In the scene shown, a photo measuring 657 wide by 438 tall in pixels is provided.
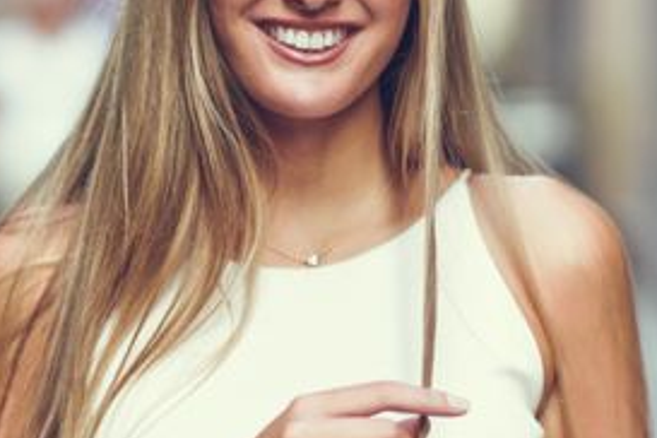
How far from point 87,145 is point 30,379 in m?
0.20

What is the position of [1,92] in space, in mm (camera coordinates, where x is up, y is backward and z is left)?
(851, -17332, 2202)

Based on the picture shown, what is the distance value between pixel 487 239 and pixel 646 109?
1410 centimetres

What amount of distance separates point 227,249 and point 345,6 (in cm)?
22

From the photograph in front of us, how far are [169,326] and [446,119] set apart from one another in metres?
0.29

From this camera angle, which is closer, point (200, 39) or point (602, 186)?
point (200, 39)

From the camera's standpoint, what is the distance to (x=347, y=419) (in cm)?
184

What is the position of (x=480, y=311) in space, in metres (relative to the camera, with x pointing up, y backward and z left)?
(-0.07, -2.05, -0.12)

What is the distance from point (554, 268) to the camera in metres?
2.07

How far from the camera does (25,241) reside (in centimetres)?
211

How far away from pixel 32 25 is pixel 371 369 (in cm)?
1614

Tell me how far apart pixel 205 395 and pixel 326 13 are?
12.4 inches

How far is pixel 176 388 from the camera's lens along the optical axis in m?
2.04

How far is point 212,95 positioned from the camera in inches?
81.8

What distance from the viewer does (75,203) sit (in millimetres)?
2134

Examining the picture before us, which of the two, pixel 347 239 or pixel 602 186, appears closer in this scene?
pixel 347 239

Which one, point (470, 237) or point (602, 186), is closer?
point (470, 237)

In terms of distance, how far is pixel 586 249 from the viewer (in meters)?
2.08

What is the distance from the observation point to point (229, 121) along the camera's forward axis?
6.84ft

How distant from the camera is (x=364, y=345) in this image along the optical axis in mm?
2045

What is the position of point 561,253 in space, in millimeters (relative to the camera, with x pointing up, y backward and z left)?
(-28, -2073, -185)
